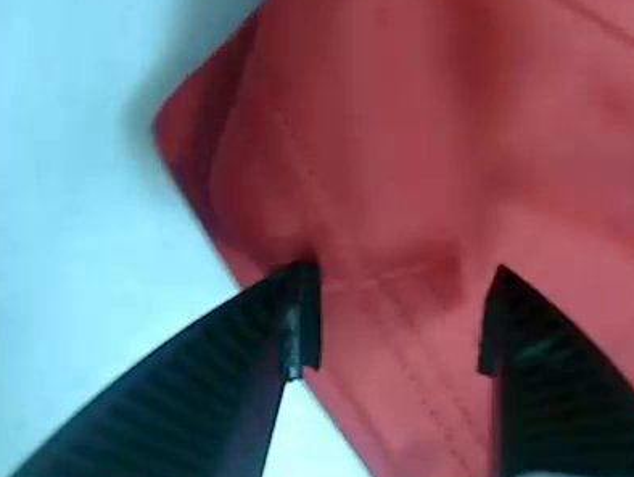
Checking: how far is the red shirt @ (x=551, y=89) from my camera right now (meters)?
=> 0.124 meters
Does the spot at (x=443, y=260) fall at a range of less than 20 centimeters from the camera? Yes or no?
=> Yes
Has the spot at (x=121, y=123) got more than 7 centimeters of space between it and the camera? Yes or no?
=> Yes
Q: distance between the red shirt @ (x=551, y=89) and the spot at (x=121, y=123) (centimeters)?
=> 7.5 centimeters
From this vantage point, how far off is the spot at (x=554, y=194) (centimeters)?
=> 13.0 centimeters
